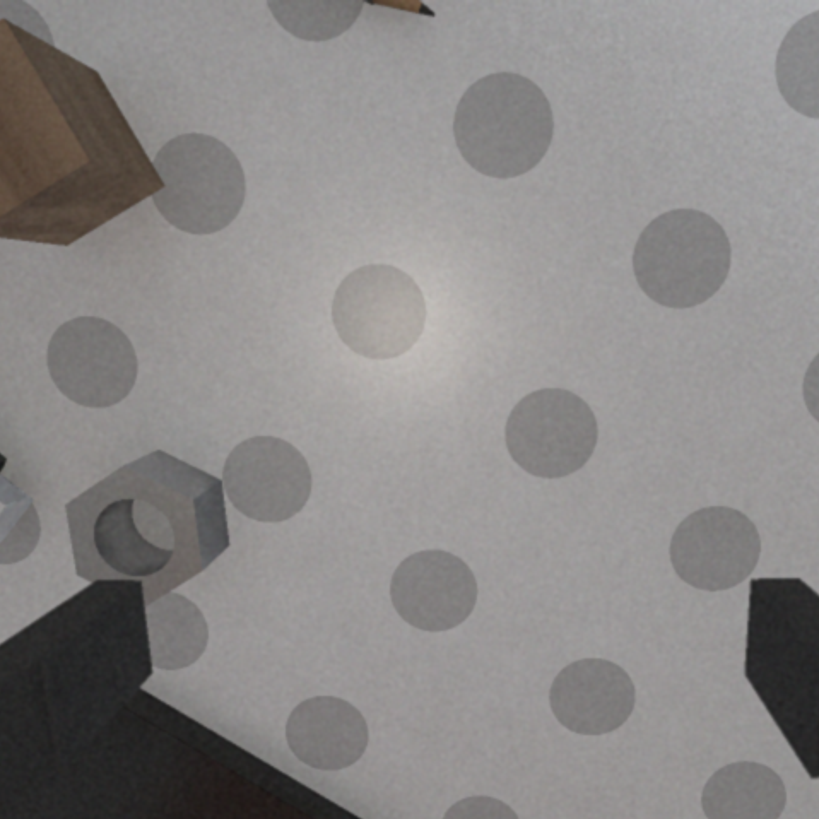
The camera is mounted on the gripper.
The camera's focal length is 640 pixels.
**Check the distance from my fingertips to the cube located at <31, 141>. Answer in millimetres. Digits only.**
126

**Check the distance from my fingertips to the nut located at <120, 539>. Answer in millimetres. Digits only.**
107

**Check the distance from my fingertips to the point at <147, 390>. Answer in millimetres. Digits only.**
110

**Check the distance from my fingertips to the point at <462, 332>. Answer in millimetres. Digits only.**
80

